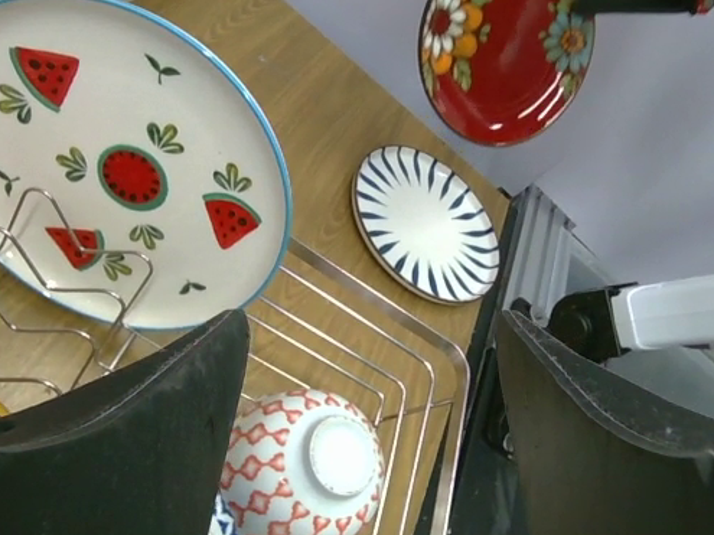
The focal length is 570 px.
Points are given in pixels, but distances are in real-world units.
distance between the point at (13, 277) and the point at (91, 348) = 6.8 cm
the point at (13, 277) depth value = 38.4 cm
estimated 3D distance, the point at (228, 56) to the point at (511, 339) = 55.5 cm
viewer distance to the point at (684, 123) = 66.8 cm
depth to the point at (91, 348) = 39.0 cm
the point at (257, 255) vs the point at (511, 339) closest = The point at (511, 339)
